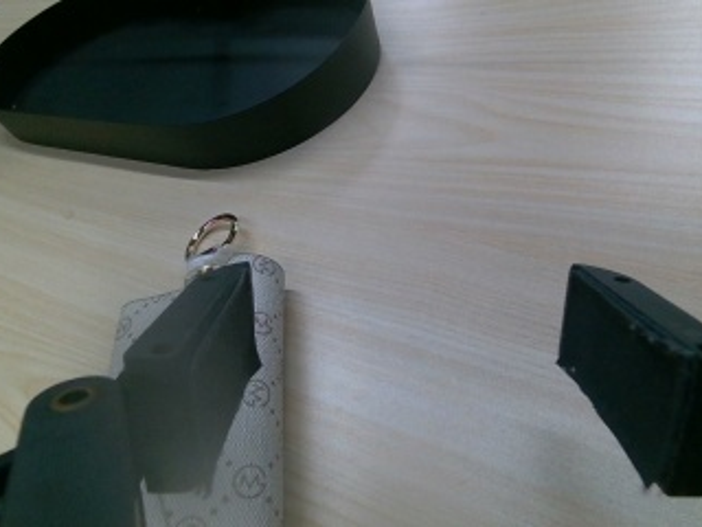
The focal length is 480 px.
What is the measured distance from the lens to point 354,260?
0.189m

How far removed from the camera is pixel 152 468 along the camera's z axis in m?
0.069

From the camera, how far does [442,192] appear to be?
0.645 ft

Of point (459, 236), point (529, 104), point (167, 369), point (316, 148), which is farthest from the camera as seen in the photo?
point (316, 148)

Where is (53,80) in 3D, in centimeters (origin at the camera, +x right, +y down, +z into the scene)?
(-22.7, -14.0, 36.9)

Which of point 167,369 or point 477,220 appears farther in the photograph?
point 477,220

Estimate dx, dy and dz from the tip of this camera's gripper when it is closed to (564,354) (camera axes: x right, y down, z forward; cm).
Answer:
(3.4, 1.3, -1.0)

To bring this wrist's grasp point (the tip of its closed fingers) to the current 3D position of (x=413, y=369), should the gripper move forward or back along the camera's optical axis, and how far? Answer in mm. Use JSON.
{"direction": "forward", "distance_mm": 44}

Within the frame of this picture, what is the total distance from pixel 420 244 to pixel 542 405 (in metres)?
0.073

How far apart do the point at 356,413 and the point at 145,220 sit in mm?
151

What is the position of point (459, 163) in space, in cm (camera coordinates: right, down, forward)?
(4.7, -4.3, 20.3)

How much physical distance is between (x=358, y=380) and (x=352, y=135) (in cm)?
12.6

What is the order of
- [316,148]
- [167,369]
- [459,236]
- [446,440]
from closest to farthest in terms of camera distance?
[167,369], [446,440], [459,236], [316,148]

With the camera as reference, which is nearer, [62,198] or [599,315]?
[599,315]

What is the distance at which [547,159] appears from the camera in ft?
0.628

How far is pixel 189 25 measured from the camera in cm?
35.3

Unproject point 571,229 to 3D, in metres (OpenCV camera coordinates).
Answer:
(0.080, -0.012, 0.170)

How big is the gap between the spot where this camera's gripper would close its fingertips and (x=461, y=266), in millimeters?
68

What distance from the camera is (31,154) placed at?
0.311 m

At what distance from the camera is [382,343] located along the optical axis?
6.50 inches

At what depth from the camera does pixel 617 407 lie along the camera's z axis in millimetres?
81

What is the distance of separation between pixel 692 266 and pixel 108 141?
0.912ft

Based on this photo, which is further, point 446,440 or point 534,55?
point 534,55

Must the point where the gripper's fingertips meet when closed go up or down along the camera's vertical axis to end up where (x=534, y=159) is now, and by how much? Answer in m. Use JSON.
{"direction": "up", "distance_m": 0.049}

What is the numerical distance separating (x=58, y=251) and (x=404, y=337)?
187mm

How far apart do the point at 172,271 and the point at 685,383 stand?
0.196 meters

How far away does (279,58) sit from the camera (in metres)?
0.288
